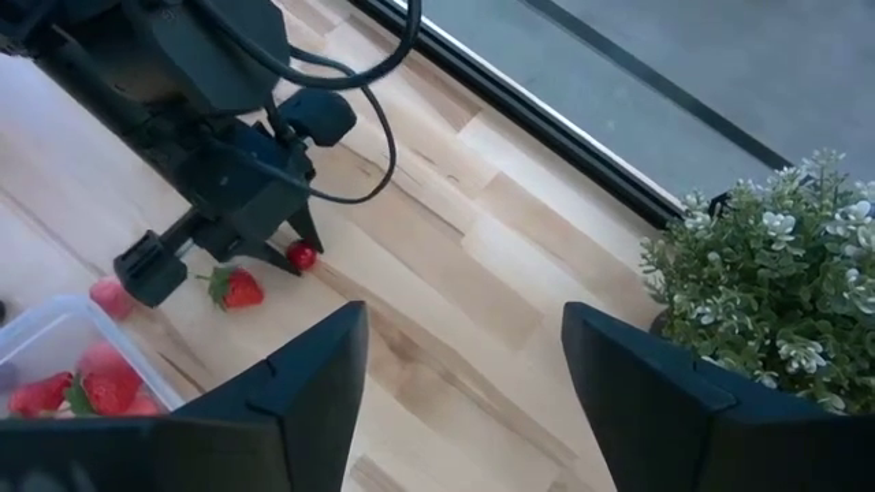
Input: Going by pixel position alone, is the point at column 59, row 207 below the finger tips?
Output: No.
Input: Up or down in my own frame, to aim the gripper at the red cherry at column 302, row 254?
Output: Shift down.
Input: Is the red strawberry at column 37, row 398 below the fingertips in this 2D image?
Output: Yes.
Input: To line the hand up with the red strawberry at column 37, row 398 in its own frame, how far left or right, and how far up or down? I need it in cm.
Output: Go 27.2 centimeters left and 14.1 centimeters down.
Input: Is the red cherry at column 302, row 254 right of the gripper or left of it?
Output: Left for the red cherry at column 302, row 254.
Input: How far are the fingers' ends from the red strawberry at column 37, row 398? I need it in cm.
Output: The gap is 33.7 centimeters.
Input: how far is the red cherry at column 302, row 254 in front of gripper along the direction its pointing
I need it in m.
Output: 0.241 meters ahead.
